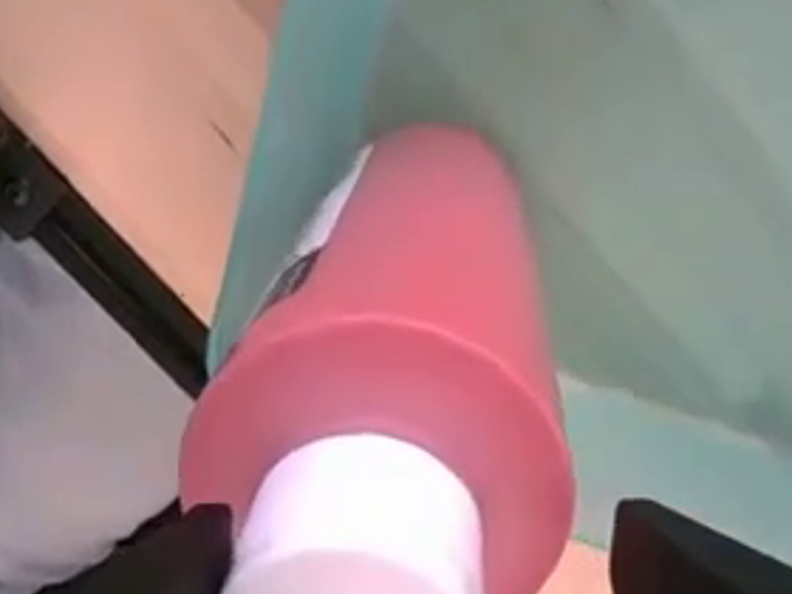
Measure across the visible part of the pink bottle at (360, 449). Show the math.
Real span ≈ 4.7 cm
Edges: (183, 484), (558, 412)
Apparent span = √((558 − 183)² + (484 − 412)²) = 382 px
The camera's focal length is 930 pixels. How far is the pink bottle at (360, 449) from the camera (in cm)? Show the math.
Depth = focal length × real span / apparent span = 930 × 4.7 / 382 = 11.4 cm
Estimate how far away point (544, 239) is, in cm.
23.4
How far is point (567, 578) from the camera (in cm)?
27.4
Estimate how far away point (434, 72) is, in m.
0.223
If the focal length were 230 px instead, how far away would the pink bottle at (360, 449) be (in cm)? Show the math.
Depth = focal length × real span / apparent span = 230 × 4.7 / 382 = 2.8 cm
